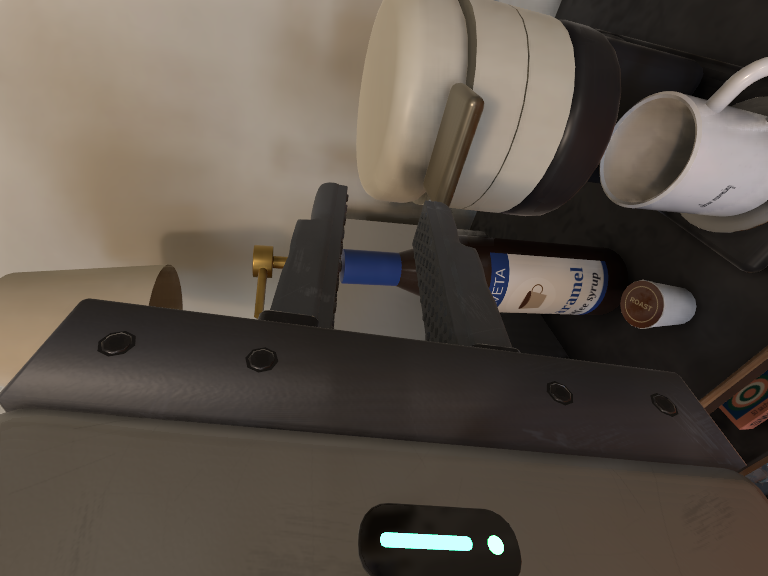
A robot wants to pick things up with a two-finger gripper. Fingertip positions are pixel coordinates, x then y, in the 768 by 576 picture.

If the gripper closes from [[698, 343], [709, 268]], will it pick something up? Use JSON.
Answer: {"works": false, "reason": "slips"}

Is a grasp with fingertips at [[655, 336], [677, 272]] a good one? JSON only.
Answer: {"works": true}

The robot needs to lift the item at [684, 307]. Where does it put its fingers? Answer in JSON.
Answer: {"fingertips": [[665, 339], [667, 270]]}

